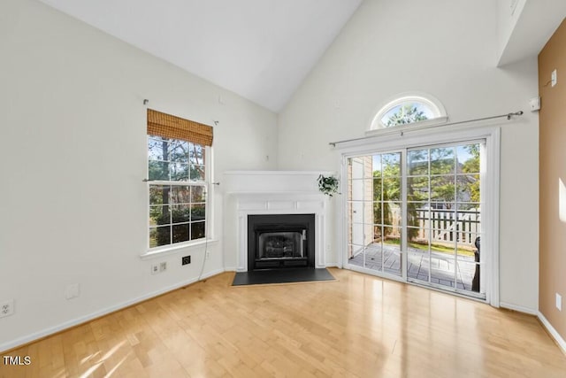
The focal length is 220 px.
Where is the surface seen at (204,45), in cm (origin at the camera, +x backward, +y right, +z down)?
(-281, -102, -187)

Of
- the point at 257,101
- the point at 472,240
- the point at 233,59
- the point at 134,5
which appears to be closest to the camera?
the point at 134,5

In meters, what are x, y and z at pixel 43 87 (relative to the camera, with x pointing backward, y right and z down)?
(-1.94, -2.15, -0.91)

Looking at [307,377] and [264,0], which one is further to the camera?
[264,0]

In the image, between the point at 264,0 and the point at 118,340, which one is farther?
the point at 264,0

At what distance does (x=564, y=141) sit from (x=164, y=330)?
385 centimetres

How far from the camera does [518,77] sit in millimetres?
2277

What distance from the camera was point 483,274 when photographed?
2562 mm

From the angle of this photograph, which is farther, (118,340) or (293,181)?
(293,181)

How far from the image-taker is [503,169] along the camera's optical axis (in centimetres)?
236

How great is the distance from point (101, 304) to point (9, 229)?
3.48 ft

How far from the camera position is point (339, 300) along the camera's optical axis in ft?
8.38

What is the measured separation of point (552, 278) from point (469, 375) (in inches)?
52.2

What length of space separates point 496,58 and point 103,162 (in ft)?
14.4

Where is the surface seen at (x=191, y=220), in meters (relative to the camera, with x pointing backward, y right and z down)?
(-3.14, -1.34, 0.46)

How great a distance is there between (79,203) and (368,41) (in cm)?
425

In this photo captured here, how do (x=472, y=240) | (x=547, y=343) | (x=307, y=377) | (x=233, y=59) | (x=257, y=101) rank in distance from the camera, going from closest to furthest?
1. (x=307, y=377)
2. (x=547, y=343)
3. (x=472, y=240)
4. (x=233, y=59)
5. (x=257, y=101)

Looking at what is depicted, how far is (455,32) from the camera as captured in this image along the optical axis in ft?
8.57

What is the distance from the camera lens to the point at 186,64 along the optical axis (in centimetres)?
290

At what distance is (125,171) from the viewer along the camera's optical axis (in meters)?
2.43

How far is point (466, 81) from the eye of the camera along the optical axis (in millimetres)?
2535

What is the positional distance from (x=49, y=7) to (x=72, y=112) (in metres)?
0.93

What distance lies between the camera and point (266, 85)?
3.78 metres
